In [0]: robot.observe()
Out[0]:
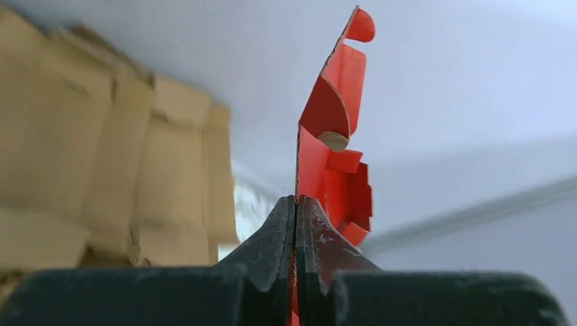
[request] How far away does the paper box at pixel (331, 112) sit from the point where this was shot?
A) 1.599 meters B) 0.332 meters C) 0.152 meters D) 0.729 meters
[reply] C)
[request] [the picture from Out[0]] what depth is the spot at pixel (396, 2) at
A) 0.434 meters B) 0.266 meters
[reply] A)
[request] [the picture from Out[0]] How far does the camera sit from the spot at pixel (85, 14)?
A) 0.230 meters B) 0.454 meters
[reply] B)
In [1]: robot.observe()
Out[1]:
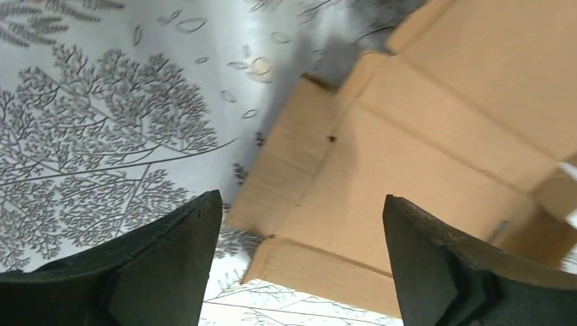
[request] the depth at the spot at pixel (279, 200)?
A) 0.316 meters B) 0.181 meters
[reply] B)
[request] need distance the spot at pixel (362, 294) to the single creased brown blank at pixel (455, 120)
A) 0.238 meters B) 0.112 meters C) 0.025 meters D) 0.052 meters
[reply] B)
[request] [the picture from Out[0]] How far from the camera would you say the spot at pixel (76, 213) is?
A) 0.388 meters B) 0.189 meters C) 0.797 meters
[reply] A)
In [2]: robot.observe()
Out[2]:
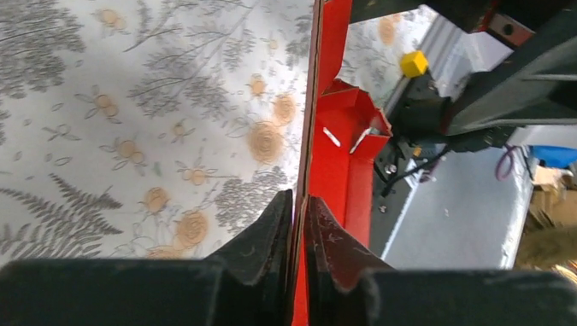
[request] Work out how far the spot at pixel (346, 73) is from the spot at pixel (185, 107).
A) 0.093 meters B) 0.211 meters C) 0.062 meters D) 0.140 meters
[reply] B)
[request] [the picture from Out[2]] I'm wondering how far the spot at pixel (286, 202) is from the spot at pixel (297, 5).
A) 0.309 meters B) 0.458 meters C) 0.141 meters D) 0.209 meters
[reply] A)
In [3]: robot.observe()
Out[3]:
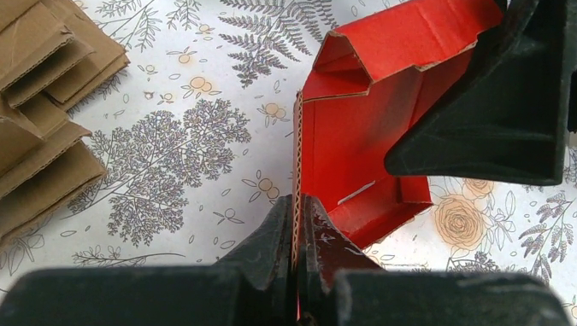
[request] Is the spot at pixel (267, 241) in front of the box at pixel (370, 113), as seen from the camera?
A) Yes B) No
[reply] A)
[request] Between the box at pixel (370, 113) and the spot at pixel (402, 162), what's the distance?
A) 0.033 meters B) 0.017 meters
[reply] A)
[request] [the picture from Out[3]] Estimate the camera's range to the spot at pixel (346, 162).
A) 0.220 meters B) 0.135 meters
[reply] A)
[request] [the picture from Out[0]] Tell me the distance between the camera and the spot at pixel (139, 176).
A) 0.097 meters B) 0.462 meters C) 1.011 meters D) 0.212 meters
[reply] B)
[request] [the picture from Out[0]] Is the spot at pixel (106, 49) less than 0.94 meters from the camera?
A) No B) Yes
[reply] B)
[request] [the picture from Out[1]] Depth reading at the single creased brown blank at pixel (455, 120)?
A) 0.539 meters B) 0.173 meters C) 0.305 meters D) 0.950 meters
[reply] B)
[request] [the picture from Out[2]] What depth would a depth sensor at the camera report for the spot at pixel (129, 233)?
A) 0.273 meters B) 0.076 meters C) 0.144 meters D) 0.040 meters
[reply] A)
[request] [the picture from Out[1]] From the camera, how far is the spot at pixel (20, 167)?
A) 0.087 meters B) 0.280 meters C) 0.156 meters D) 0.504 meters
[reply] C)
